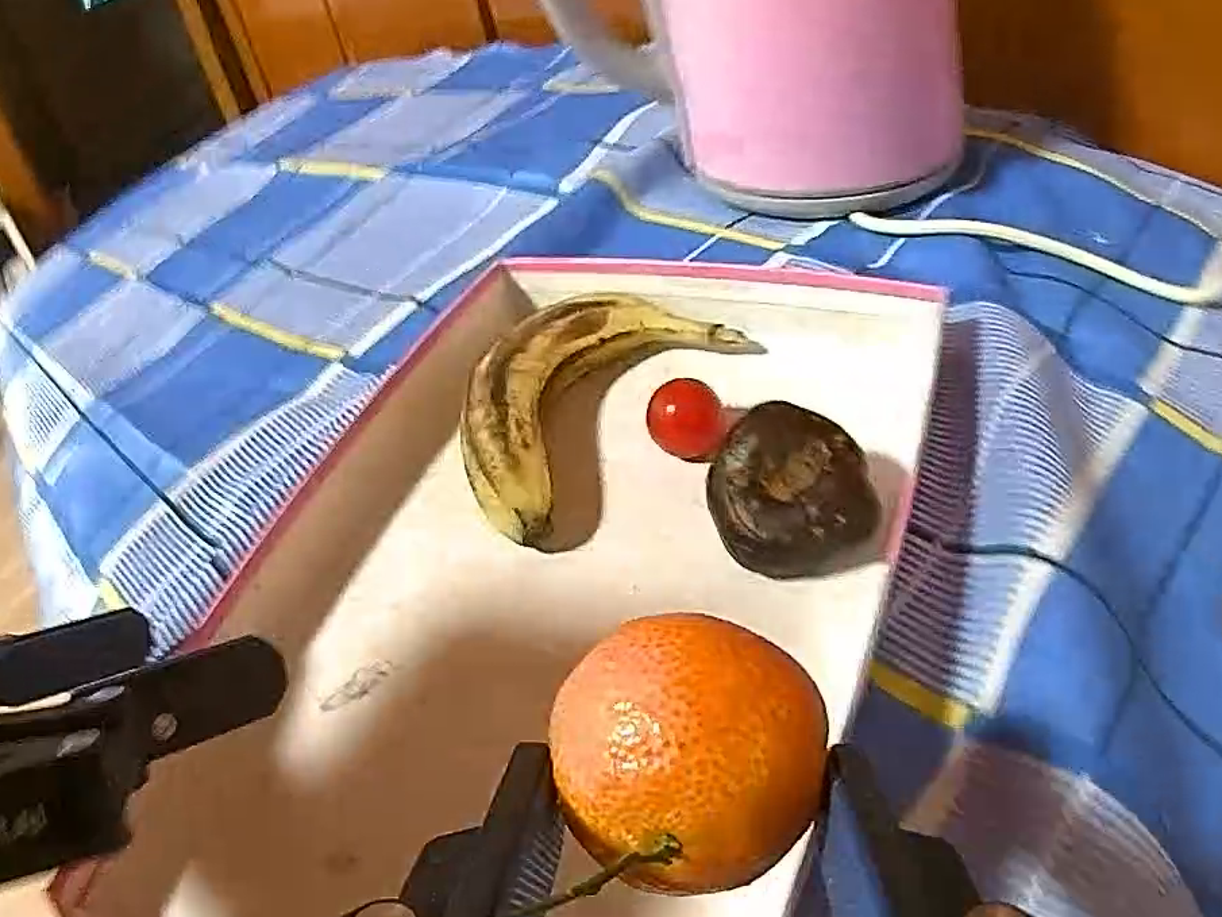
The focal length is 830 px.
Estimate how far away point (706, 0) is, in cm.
29.8
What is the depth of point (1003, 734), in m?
0.181
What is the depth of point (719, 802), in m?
0.101
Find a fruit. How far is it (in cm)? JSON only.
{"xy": [686, 731], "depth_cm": 10.3}
